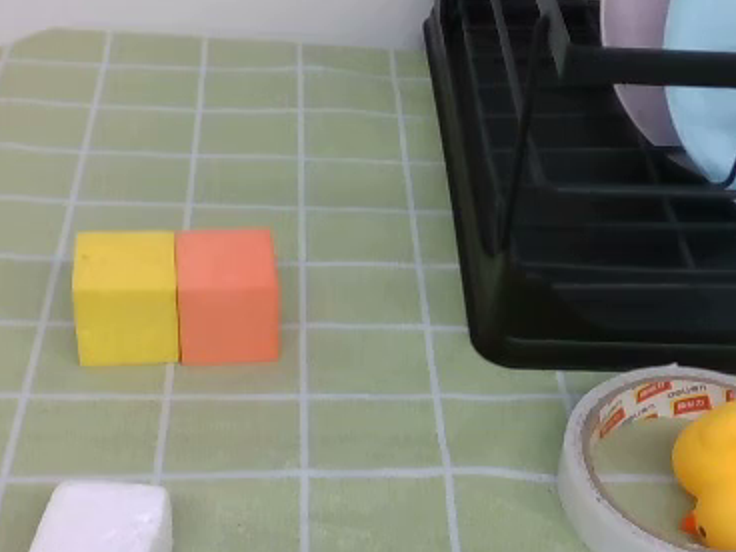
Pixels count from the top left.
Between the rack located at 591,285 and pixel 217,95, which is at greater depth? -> Pixel 217,95
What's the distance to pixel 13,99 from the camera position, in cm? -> Around 62 centimetres
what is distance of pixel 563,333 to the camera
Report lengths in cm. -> Around 47 centimetres
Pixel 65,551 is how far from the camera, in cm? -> Around 36 centimetres
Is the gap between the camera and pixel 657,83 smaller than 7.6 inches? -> No
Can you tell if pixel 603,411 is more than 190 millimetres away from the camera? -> Yes
